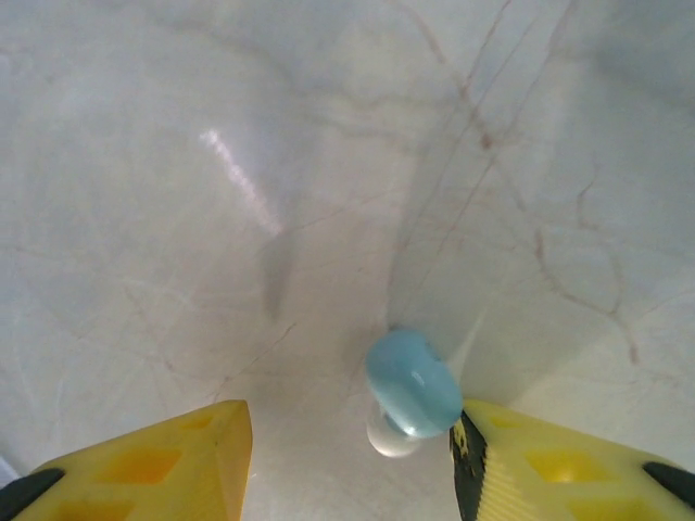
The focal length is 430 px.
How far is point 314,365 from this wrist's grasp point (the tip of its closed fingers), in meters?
0.015

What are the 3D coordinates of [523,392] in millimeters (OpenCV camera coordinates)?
(38, 27, 88)

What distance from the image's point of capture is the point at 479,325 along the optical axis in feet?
0.278

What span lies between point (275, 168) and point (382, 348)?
1.63 inches

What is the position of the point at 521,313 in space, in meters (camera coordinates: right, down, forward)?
(0.035, 0.010, 0.082)

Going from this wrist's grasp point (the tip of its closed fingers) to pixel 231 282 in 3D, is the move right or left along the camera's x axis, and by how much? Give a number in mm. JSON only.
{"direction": "left", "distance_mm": 25}

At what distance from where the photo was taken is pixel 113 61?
0.265ft

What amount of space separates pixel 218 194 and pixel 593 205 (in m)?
0.070

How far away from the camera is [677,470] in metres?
0.061

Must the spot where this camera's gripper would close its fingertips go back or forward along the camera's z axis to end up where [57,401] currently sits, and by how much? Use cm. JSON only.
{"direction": "forward", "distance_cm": 1.9}

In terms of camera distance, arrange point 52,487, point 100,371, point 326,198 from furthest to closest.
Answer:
1. point 100,371
2. point 326,198
3. point 52,487

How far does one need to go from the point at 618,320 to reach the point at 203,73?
90 millimetres

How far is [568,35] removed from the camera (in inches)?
2.64

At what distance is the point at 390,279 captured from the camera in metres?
0.085

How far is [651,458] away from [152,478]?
0.080 metres

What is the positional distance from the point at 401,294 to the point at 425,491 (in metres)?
0.050

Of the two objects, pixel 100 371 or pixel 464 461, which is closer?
pixel 464 461

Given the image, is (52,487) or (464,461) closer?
(52,487)

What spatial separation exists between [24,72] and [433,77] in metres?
0.080

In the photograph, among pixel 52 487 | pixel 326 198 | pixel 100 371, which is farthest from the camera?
pixel 100 371

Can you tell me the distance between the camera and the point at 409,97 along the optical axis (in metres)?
0.074

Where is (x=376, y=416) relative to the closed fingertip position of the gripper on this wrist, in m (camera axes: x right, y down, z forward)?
(0.006, 0.000, 0.003)

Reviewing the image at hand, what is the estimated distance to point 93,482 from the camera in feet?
0.200

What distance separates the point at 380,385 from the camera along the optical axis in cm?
8.4

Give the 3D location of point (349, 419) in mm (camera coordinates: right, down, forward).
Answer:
(2, 36, 97)

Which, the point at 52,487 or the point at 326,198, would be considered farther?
the point at 326,198

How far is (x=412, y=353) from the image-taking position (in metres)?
0.083
